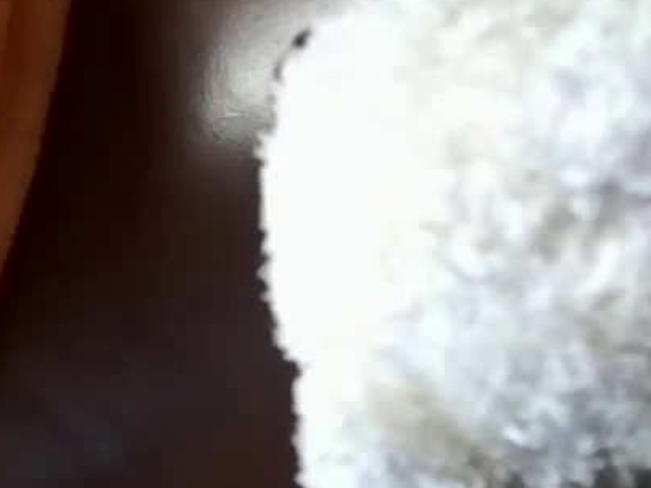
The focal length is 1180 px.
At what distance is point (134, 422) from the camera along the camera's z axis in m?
0.42

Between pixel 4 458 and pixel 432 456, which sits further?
pixel 4 458

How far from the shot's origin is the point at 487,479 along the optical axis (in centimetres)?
13.0

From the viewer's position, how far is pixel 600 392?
0.12 metres

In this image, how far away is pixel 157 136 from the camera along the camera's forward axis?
40.0cm

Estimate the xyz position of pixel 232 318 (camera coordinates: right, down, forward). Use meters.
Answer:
(-0.029, 0.025, 0.400)

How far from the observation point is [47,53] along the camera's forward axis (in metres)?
0.40

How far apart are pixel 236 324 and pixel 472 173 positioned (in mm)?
285

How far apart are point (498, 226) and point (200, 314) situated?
0.948 feet

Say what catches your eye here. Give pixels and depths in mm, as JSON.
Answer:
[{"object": "plush animal", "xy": [571, 174], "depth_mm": 117}]

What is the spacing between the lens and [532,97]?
0.12 m

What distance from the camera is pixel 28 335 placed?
1.374ft

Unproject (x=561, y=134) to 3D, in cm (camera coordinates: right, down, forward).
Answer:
(2.3, -1.1, 11.6)

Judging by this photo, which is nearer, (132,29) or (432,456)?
(432,456)

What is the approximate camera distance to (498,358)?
0.410ft

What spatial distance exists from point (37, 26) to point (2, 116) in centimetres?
3.0
